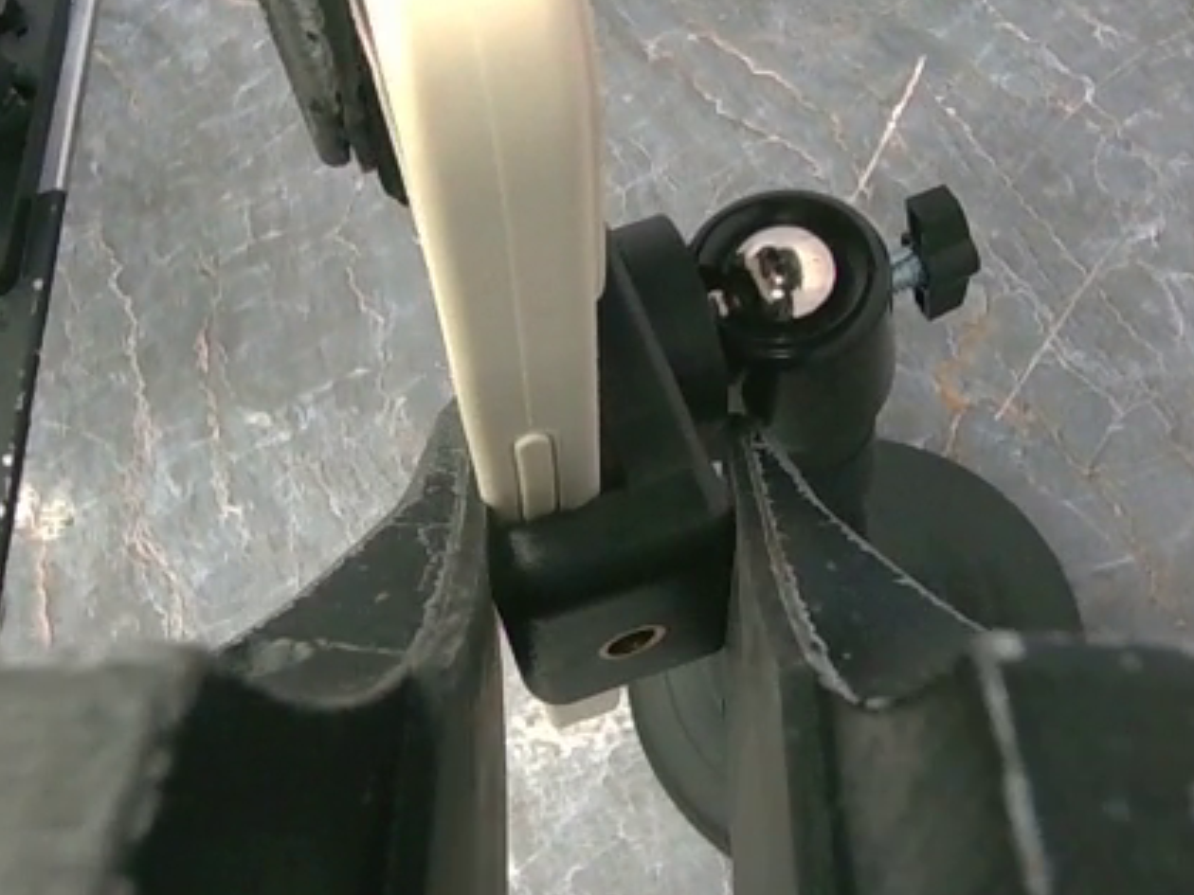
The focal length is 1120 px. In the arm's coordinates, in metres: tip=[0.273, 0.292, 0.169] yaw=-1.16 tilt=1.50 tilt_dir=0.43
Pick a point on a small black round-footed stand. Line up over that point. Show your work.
Small black round-footed stand: at (800, 268)
Spot straight below the gripper: (631, 447)
Offset right in the picture ≈ 0.024 m
Offset up in the picture ≈ 0.015 m
Picture right, in the arm's axes = (cos(yaw), sin(yaw)) = (cos(-1.16), sin(-1.16)) = (0.399, -0.917)
Picture up, in the arm's axes = (-sin(yaw), cos(yaw)) = (0.917, 0.399)
Move = offset right × picture right + offset up × picture up = 0.024 × (0.399, -0.917) + 0.015 × (0.917, 0.399) = (0.023, -0.016) m
New position = tip + move = (0.273, 0.292) + (0.023, -0.016) = (0.296, 0.276) m
Distance to move = √(0.023² + (-0.016)²) = 0.028 m
Lined up already (within 0.02 m)? 0.028 ≥ 0.02, so no
